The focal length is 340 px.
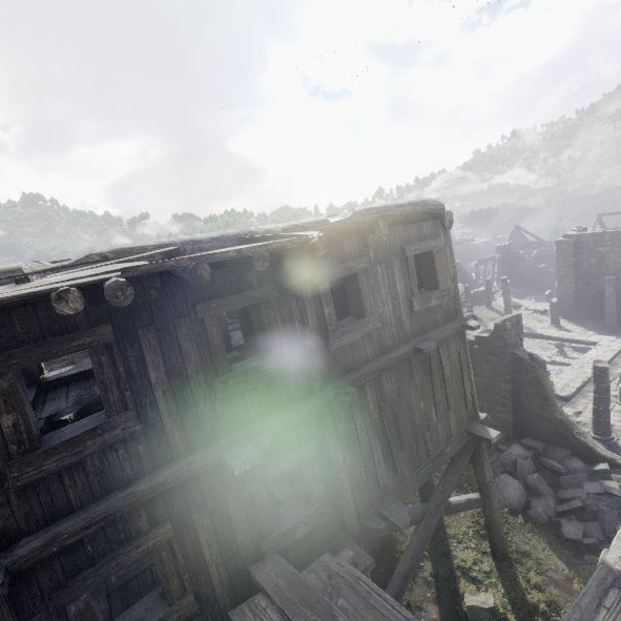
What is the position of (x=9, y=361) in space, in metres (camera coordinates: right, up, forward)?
(-3.22, -0.55, 3.51)

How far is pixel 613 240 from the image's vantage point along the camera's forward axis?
83.3 feet

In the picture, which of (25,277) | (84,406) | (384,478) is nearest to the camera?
(25,277)

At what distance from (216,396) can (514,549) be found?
1035 cm

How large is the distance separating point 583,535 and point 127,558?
12162 mm

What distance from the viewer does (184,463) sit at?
452cm

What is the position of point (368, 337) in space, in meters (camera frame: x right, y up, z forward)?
(1.12, -0.53, 6.62)

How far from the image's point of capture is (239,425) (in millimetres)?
5113

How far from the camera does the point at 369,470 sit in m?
6.56

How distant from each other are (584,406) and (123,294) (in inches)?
827

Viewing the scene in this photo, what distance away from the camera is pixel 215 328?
4.85 metres

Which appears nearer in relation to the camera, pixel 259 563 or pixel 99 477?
pixel 99 477

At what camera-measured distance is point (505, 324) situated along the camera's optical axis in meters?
13.1

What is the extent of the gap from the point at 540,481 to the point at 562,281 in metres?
22.9

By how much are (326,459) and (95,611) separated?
143 inches

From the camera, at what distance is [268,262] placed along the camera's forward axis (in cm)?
391

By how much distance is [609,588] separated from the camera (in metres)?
3.54

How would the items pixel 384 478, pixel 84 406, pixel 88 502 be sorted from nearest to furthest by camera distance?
pixel 88 502 < pixel 384 478 < pixel 84 406

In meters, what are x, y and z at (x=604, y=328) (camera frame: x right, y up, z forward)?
(21.65, -1.30, 25.47)

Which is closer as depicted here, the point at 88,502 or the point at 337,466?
the point at 88,502

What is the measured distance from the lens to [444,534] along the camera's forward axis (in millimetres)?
10590

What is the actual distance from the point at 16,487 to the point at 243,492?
9.23ft

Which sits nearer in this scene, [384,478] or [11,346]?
[11,346]
